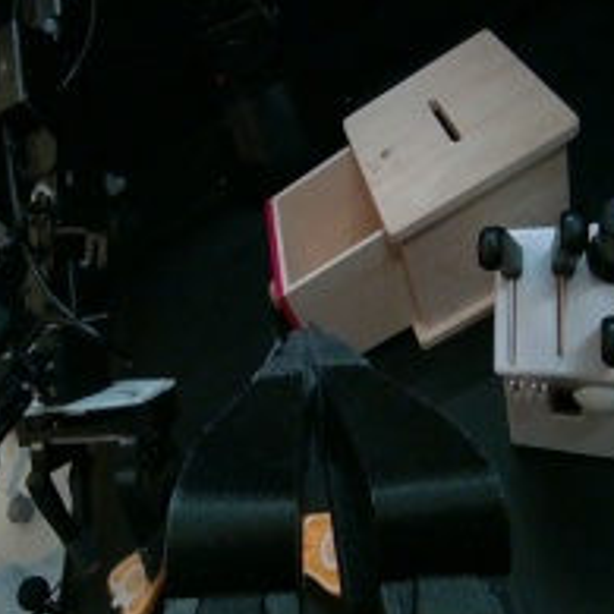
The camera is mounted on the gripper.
Input: Range to the wooden box seen at column 451, row 193?
Output: 37.9 centimeters
Input: What's the depth of the spot at column 432, row 146 in this frame?
Output: 41.4 centimeters
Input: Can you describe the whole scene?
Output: A black gripper reaches toward a light wooden box with a slot in its top, on a dark surface. To the right is a white block holding thin rods with black handles. The left side is cluttered with cables and other equipment.
Input: Could you estimate how far the spot at column 477, row 590 is from the camera?
Output: 7.4 centimeters
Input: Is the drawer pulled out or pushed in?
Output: The drawer is pulled out.
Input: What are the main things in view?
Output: Wooden box, black gripper, white block with black-handled rods, cables
Input: I'm trying to figure out how much farther back the spot at column 111, row 4 is than the spot at column 521, row 483. Any idea?
Output: 32.2 centimeters
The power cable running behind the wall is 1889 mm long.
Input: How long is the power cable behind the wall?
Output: The power cable behind the wall is 1889 mm long.
